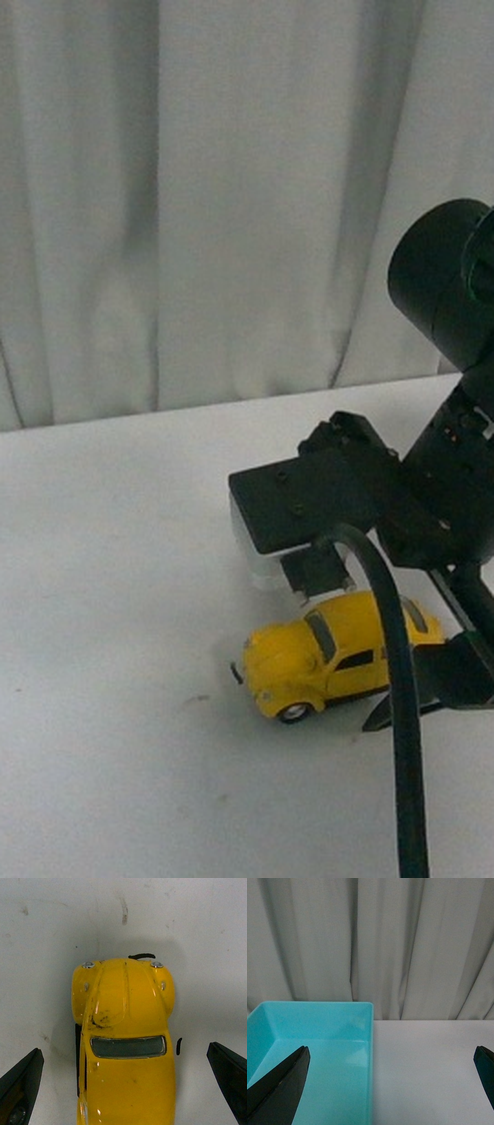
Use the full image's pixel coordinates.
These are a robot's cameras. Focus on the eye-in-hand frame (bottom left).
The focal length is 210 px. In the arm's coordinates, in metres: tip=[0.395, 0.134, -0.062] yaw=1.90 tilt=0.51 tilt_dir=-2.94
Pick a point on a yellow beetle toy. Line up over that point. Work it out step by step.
Yellow beetle toy: at (124, 1033)
Spot straight below the gripper: (116, 1049)
Error right in the image: about 0.001 m
Error up in the image: about 0.011 m
Image right, in the arm's axes = (cos(yaw), sin(yaw)) = (cos(1.90), sin(1.90)) = (-0.323, 0.946)
Image up, in the arm's axes = (-sin(yaw), cos(yaw)) = (-0.946, -0.323)
Move = error right * image right + error up * image up = 0.001 * (-0.323, 0.946) + 0.011 * (-0.946, -0.323) = (-0.011, -0.003) m
Goal = tip + move = (0.395, 0.134) + (-0.011, -0.003) = (0.384, 0.131) m
Distance to move = sqrt((-0.011)^2 + (-0.003)^2) = 0.011 m
Lined up already (within 0.02 m)? 0.011 < 0.02, so yes
